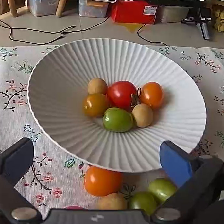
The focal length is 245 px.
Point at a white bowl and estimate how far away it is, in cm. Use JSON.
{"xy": [57, 92], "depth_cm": 28.3}
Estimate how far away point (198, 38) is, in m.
1.224
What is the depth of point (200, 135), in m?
0.240
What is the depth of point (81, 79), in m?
0.315
